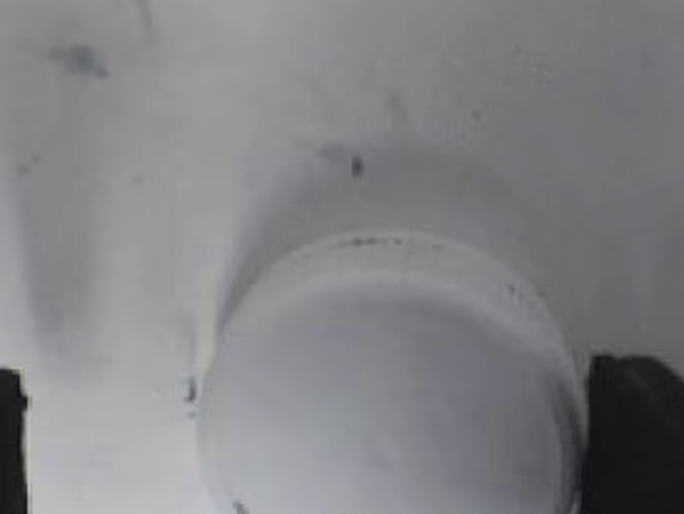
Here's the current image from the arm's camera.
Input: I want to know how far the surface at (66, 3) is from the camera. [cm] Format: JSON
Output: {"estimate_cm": 12.2}
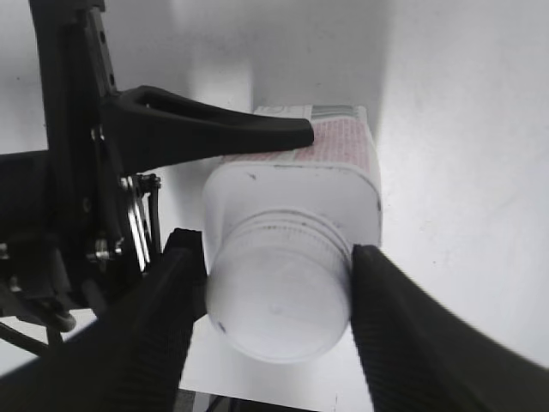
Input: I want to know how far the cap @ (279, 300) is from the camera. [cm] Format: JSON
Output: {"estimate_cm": 9.5}
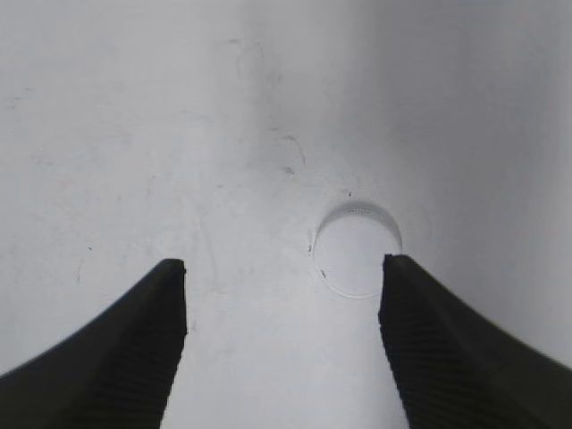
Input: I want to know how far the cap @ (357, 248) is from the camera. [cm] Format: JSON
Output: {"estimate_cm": 20.2}
